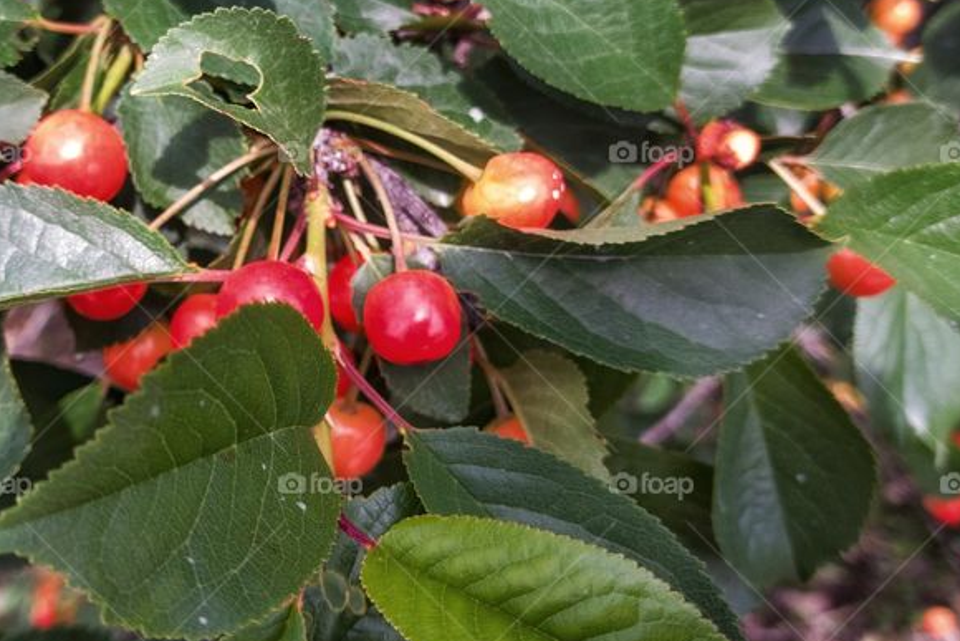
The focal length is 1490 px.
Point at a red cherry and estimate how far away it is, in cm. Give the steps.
Pixel: (76, 154)
Opposite edges: (24, 143), (126, 166)
Size in the image = √((126 − 24)² + (166 − 143)²) = 105 px
Physical size ≈ 1.6 cm
Distance from the camera = focal length × physical size ÷ size in the image = 1490 × 1.6 ÷ 105 = 22.7 cm
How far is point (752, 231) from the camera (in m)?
0.22
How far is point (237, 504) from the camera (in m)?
0.19
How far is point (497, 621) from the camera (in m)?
0.20
